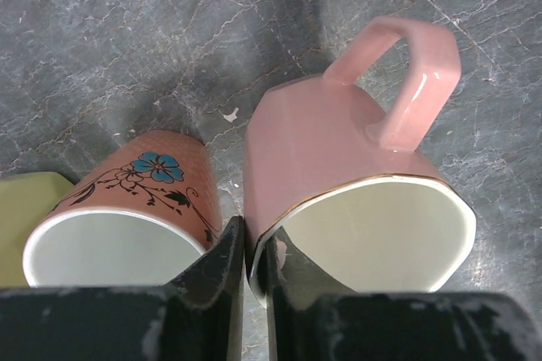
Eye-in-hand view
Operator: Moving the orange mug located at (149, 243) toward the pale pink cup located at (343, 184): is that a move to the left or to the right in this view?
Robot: right
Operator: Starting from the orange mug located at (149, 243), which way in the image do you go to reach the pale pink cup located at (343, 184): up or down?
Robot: up
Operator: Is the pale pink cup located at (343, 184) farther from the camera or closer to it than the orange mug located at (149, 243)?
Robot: closer
